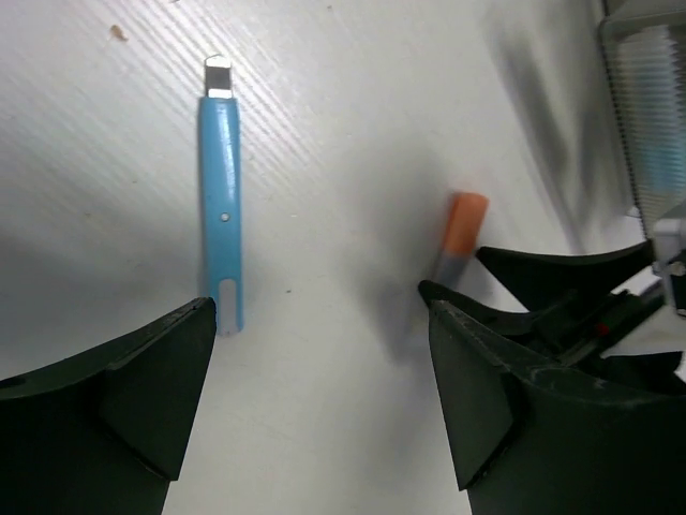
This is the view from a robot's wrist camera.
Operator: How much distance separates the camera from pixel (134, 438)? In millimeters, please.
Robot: 93 mm
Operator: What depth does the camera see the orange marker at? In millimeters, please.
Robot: 288 mm
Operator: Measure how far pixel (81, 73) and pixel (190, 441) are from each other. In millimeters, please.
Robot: 207 mm
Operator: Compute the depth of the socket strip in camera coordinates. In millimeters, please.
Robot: I can't spot any socket strip.
